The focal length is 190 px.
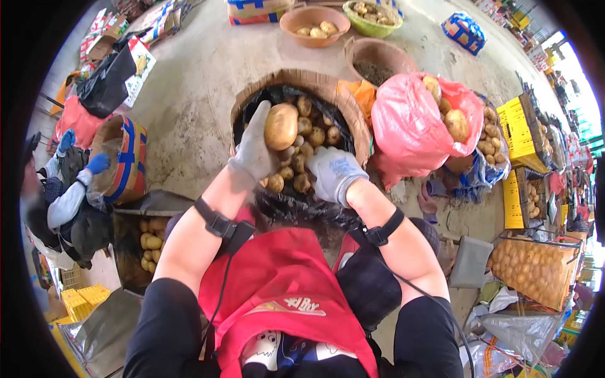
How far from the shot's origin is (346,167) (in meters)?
0.34

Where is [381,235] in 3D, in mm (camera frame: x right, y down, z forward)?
(114, 63, 315)

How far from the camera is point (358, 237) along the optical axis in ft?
1.21

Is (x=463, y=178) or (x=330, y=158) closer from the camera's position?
(x=330, y=158)

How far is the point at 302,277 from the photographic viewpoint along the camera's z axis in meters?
0.45

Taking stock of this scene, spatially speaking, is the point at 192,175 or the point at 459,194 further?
the point at 459,194

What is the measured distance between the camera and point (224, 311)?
0.36 m

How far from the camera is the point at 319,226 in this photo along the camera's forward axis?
0.80 m

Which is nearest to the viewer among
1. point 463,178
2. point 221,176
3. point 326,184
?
point 221,176

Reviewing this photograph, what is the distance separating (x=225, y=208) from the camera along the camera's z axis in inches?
11.74

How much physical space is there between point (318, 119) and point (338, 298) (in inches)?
26.88

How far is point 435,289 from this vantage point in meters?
0.25

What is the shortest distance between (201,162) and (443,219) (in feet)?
4.03

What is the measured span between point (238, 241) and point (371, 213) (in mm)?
236

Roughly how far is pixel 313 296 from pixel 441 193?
796 mm

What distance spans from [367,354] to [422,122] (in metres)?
0.47

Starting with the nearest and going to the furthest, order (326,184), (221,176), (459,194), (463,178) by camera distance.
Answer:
(221,176)
(326,184)
(463,178)
(459,194)

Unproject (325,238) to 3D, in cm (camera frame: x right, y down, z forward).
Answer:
(4.3, 16.2, 80.0)

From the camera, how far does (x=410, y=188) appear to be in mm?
843

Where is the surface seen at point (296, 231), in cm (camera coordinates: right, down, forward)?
(-6.0, 10.6, 62.8)

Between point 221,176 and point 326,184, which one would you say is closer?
point 221,176

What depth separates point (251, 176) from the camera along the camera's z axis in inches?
12.18

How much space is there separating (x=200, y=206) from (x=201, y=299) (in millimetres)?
238
